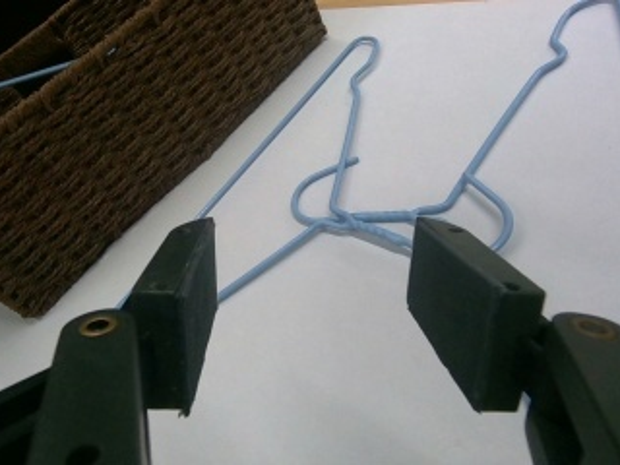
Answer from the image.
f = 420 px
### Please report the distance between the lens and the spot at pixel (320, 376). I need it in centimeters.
Approx. 20.7 centimeters.

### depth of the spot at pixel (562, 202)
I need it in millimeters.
Approx. 225 millimeters.

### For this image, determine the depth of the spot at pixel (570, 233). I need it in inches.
Approx. 8.4 inches.

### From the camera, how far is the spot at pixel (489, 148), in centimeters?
Approx. 26.3 centimeters.

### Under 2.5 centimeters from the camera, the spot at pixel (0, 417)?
No.

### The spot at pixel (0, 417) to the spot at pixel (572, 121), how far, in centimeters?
Approx. 29.4 centimeters.

